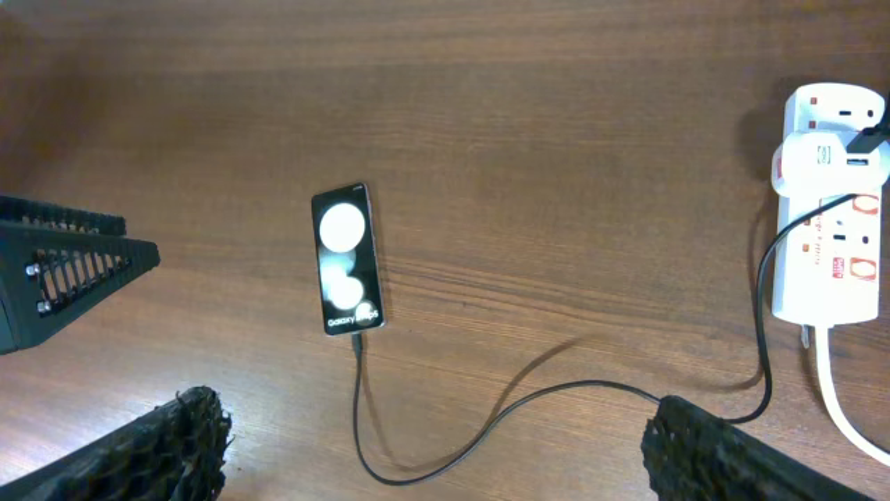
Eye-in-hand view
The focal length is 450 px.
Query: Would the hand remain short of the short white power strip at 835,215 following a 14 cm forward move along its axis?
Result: yes
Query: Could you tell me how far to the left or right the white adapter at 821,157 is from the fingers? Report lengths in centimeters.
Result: right by 29.5 cm
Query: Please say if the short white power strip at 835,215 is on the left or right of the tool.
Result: right
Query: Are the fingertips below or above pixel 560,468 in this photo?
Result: above
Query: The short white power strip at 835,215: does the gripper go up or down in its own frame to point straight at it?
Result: down
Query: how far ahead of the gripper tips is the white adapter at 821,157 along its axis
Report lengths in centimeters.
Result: 27.7 cm
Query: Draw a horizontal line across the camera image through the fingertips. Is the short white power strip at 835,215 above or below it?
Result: above
